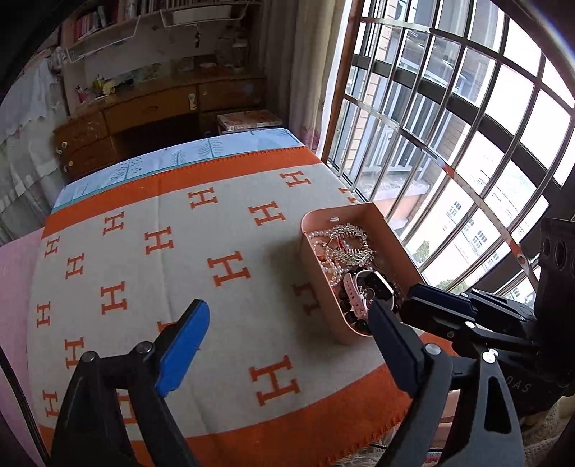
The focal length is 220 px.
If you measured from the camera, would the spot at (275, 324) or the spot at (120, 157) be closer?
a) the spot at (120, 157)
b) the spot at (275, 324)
b) the spot at (275, 324)
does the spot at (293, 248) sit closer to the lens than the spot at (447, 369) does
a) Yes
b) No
b) No
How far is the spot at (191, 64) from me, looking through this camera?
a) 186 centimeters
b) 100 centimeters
b) 100 centimeters
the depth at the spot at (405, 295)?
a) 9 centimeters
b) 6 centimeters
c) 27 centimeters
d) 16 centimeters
c) 27 centimeters
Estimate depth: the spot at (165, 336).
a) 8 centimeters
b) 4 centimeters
a) 8 centimeters
